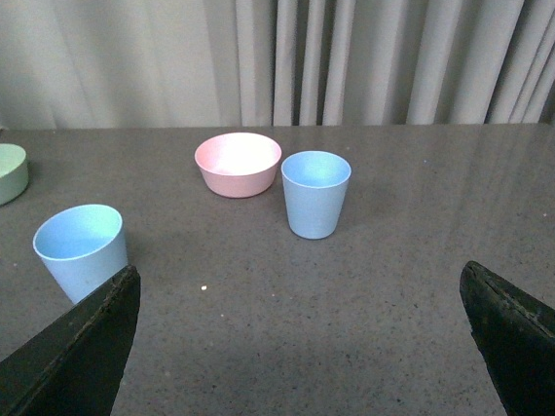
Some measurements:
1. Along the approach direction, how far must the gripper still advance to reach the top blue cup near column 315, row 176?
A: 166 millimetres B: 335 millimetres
B
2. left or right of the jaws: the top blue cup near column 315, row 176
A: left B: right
B
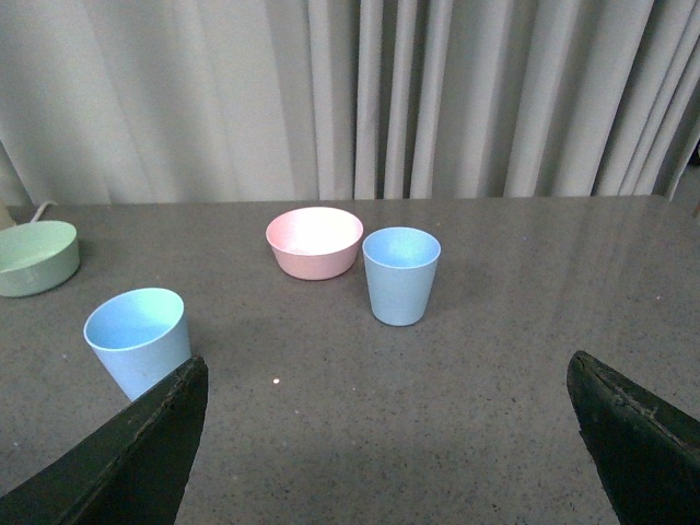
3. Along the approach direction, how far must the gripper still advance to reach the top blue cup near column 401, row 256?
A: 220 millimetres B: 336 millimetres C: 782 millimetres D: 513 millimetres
B
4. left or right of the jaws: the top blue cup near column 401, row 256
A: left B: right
B
